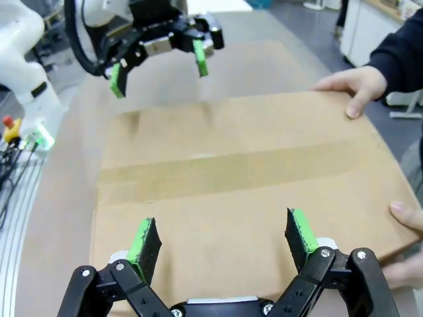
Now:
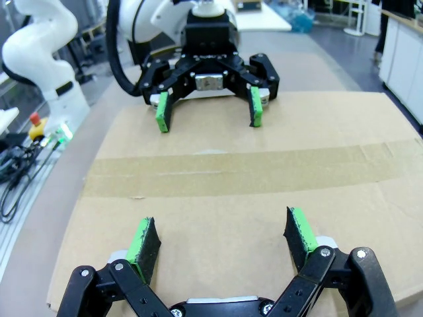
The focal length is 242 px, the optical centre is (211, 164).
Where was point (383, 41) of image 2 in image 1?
[343, 16]
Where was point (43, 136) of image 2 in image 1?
[19, 138]
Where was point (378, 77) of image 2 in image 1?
[339, 51]
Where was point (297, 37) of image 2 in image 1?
[256, 14]
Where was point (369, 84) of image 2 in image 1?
[330, 57]
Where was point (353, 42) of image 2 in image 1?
[313, 16]
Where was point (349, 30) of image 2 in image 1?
[309, 4]
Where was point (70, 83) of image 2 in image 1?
[44, 84]
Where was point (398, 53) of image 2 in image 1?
[359, 28]
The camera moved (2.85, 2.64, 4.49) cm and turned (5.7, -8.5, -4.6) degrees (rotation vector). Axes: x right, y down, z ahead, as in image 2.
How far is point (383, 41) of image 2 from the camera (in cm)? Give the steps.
In image 1: (343, 16)
Lens distortion: too large to triangulate
Depth ≈ 250.8 cm
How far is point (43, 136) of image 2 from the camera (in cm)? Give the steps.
In image 1: (19, 138)
Lens distortion: too large to triangulate
Depth ≈ 68.0 cm
